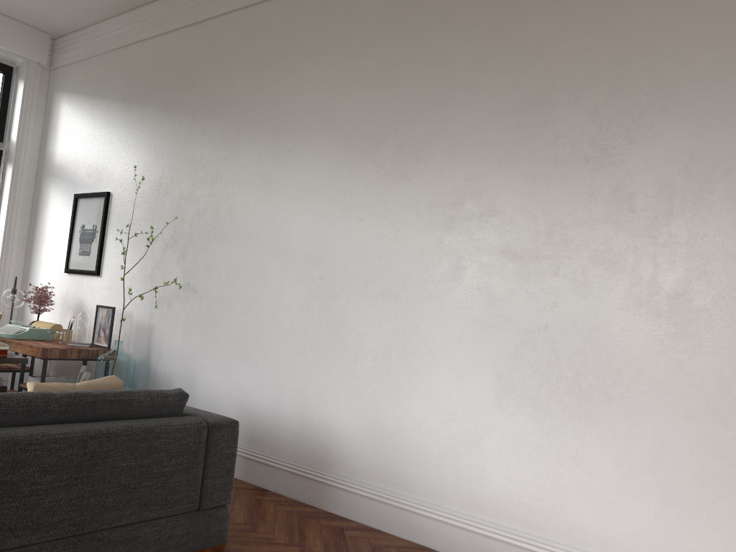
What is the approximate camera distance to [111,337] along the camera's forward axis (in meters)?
5.55

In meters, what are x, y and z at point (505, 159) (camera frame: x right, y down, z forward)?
(0.78, -0.73, 3.60)

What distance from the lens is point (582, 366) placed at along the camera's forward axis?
10.6 ft

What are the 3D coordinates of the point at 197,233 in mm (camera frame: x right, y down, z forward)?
(-1406, -461, 5248)

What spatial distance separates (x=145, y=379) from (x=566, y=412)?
3678 millimetres

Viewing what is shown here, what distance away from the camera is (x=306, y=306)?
4.42 meters

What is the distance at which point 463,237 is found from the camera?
3717 mm

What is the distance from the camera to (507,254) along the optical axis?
3534 mm

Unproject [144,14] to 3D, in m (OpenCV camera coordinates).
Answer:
(-2.11, -2.61, 6.04)

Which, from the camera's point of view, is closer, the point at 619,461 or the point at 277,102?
the point at 619,461

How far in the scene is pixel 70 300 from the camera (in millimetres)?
6390

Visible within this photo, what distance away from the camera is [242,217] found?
4.93 m

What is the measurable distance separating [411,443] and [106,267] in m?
3.73

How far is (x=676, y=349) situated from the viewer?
2.96 m

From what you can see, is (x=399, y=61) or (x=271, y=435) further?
(x=271, y=435)

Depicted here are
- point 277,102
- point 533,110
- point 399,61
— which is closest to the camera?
point 533,110

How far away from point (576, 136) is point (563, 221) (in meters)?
0.46

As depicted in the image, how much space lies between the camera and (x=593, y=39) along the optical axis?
3.36 metres

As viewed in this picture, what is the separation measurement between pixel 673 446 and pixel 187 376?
3.61 metres

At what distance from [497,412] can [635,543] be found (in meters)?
0.90

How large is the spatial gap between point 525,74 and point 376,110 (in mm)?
1042

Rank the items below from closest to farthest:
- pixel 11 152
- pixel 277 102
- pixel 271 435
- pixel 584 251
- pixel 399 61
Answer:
1. pixel 584 251
2. pixel 399 61
3. pixel 271 435
4. pixel 277 102
5. pixel 11 152

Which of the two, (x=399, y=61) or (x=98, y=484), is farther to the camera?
(x=399, y=61)
